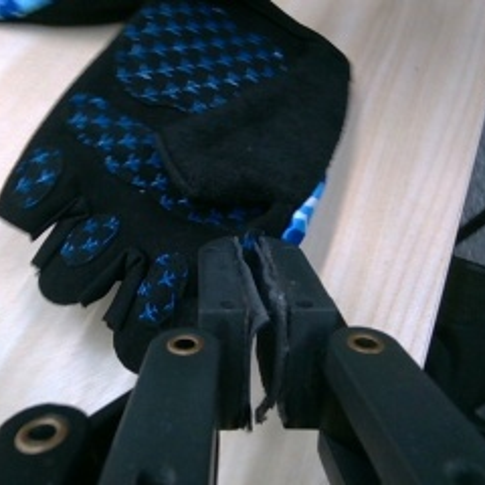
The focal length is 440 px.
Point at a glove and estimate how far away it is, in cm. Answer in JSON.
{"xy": [180, 95], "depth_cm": 12.0}
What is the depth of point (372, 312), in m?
0.131
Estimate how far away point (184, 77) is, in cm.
12.2
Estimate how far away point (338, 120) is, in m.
0.133
